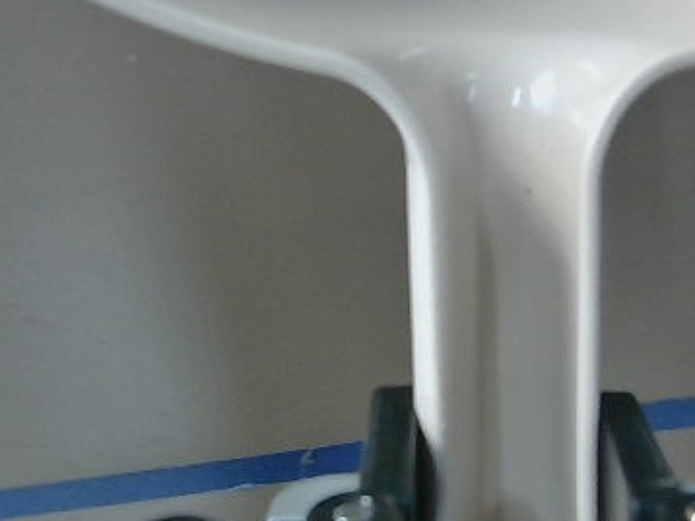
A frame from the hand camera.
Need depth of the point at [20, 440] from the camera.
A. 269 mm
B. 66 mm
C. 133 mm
A
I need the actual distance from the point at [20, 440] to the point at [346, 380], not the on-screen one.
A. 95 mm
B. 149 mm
A
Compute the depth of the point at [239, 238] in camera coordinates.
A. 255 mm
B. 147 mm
A
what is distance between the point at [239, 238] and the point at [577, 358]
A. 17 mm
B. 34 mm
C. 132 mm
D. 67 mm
C
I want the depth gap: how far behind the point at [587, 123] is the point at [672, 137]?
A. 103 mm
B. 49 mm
A
